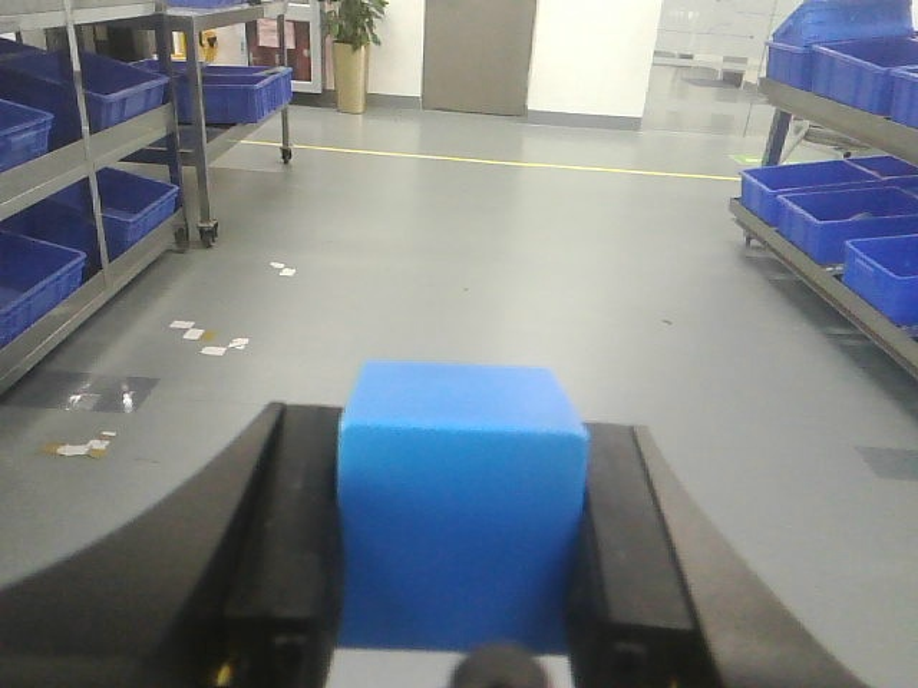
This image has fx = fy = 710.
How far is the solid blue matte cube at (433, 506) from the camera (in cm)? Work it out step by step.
Physical size: about 3.2 cm
Endpoints: (339, 504), (581, 510)
Size in pixels = sqrt((581 - 339)^2 + (510 - 504)^2) = 242 px
Depth = focal length * physical size / size in pixels = 710 * 3.2 / 242 = 9.4 cm
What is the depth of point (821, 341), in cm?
236.0
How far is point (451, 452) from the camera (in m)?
0.092
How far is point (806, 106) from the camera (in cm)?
257.6
